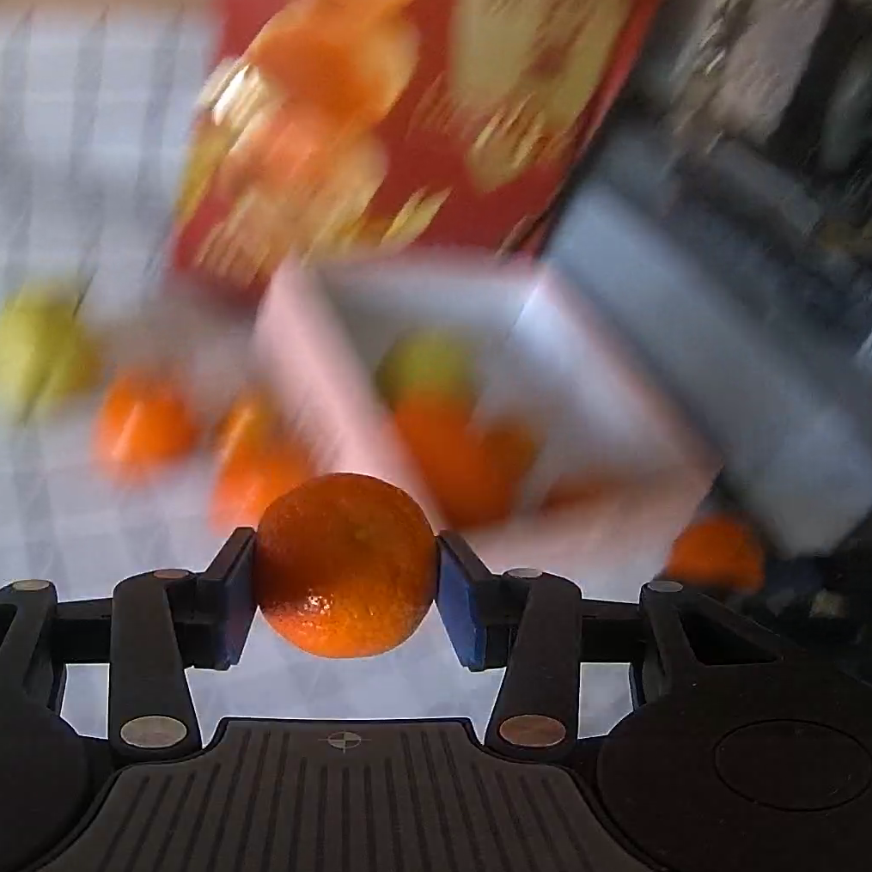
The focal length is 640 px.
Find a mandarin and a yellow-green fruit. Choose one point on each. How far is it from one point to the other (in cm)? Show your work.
Mandarin: pixel (342, 550), depth ≈ 12.5 cm
Yellow-green fruit: pixel (41, 352), depth ≈ 26.7 cm
Gap across the image ≈ 14.3 cm
Depth gap = 26.7 - 12.5 = 14.2 cm
Total distance = √(gap across the image² + depth gap²) = √(14.3² + 14.2²) = 20.2 cm
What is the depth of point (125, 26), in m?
0.323
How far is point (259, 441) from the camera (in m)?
0.298
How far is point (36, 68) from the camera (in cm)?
31.5
